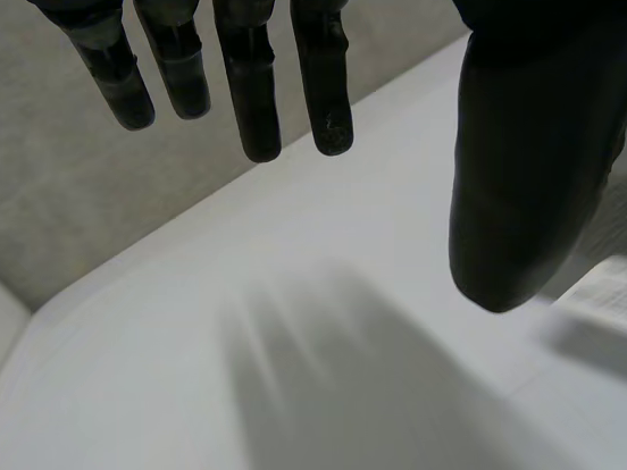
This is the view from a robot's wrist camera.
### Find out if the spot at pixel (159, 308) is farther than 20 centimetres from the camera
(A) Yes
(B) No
A

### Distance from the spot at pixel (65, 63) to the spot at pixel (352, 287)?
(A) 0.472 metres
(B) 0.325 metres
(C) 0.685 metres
A

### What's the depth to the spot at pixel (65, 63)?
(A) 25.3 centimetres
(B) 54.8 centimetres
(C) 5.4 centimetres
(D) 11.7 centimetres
B

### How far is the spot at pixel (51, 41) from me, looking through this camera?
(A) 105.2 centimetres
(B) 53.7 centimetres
B

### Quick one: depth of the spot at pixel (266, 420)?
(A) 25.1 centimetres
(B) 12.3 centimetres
A

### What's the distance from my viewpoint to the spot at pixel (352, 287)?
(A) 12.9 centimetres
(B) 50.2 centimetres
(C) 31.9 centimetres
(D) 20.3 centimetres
C

